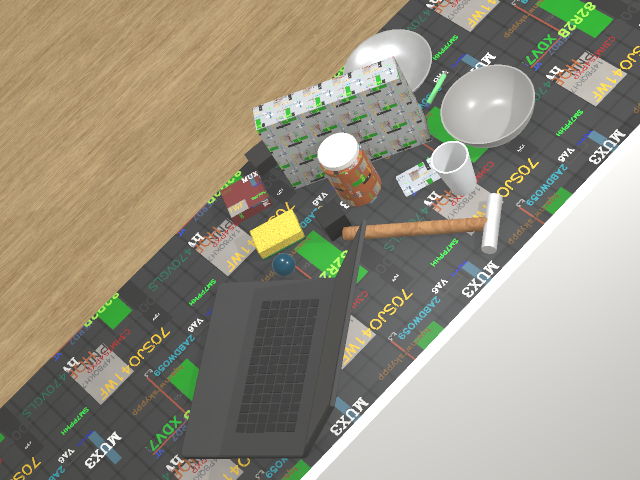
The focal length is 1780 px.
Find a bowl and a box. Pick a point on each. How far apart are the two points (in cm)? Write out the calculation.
Bowl: pixel (488, 106), depth: about 328.6 cm
Box: pixel (342, 108), depth: about 318.8 cm
Gap across the image: about 27.1 cm
Depth gap = 328.6 - 318.8 = 9.8 cm
Total distance = sqrt(gap across the image^2 + depth gap^2) = sqrt(27.1^2 + 9.8^2) = 28.8 cm
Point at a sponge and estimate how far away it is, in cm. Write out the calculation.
Position in the image: (277, 234)
Opposite edges: (256, 246), (299, 223)
Apparent span = sqrt((299 - 256)^2 + (246 - 223)^2) = 49 px
Real span: about 9.0 cm
Depth = focal length * real span / apparent span = 1780 * 9.0 / 49 = 326.9 cm
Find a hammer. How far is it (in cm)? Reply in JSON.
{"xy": [442, 226], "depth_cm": 315.3}
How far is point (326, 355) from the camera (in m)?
3.032
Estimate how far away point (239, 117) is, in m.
4.369
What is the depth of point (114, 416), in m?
3.216
